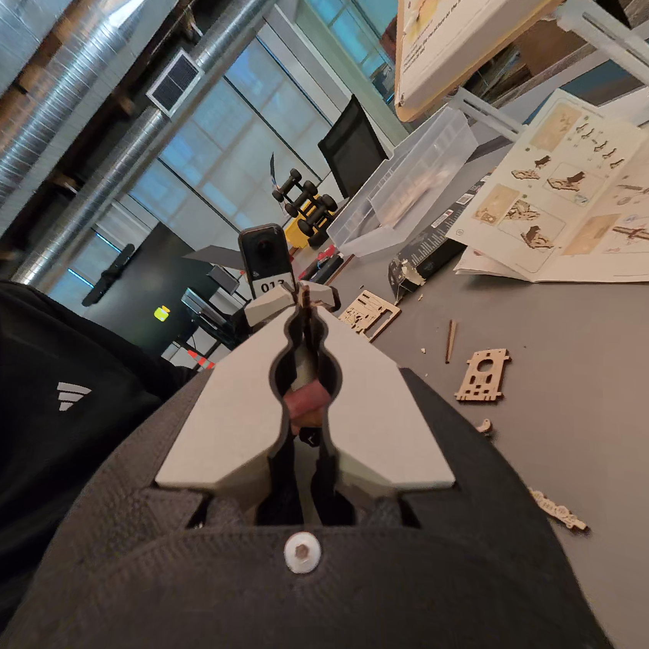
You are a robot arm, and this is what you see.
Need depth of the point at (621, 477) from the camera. From the viewpoint of this photo, the point at (621, 477) is 0.15 metres away.
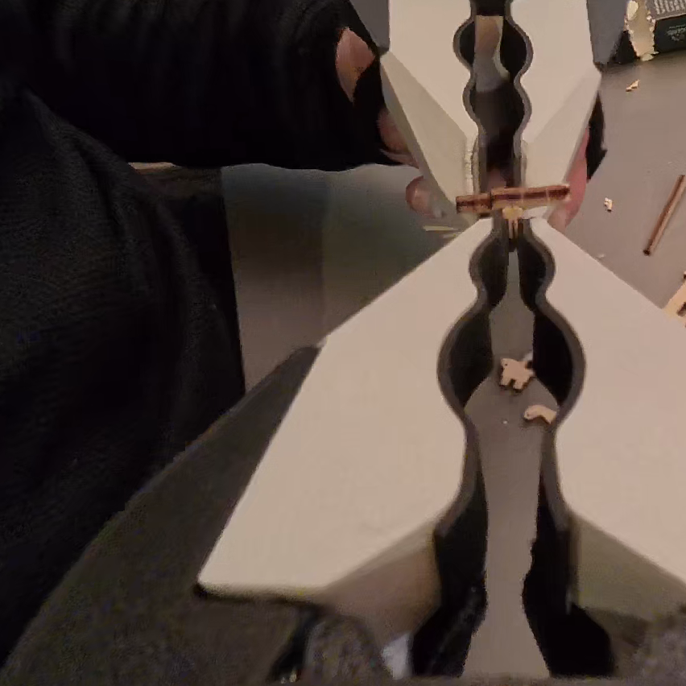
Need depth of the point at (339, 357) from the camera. From the viewpoint of this photo, the point at (339, 357) is 0.10 metres away.
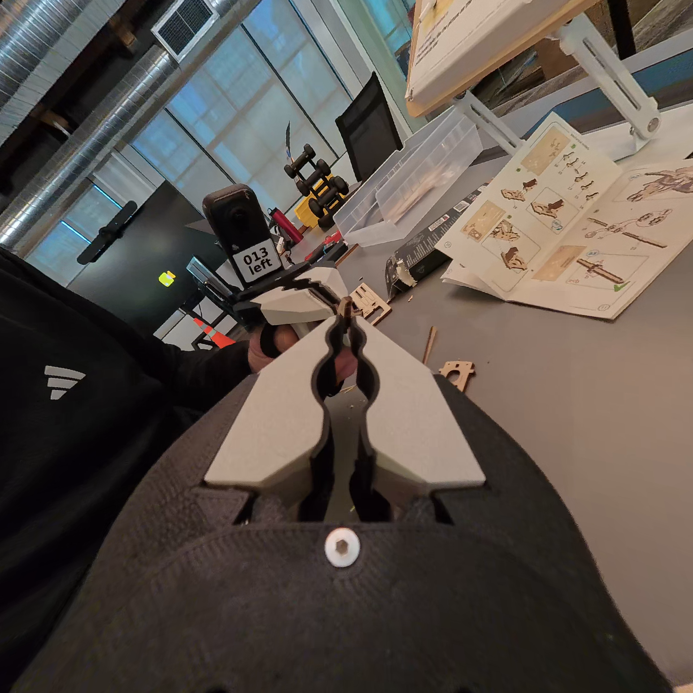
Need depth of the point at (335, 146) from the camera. From the viewpoint of this photo, the point at (335, 146) is 4.61 metres away.
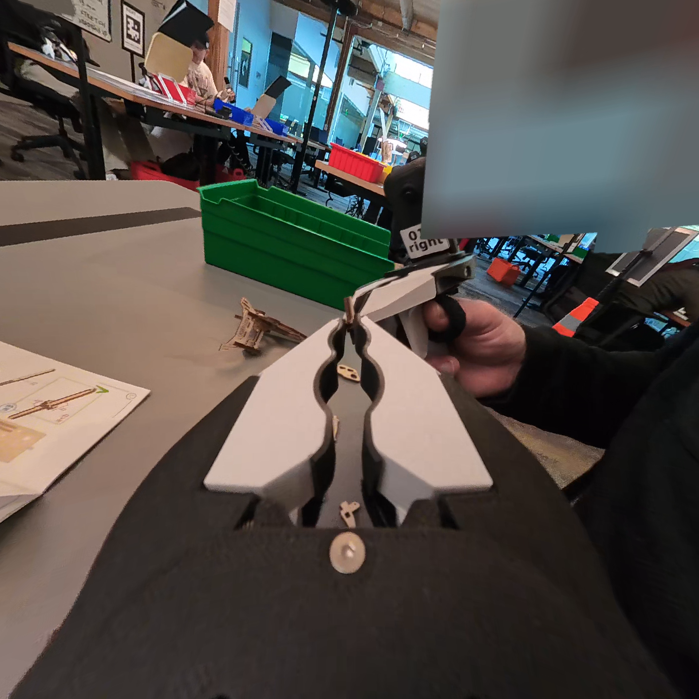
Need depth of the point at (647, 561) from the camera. From the viewpoint of this photo, the point at (647, 561) is 0.16 metres away.
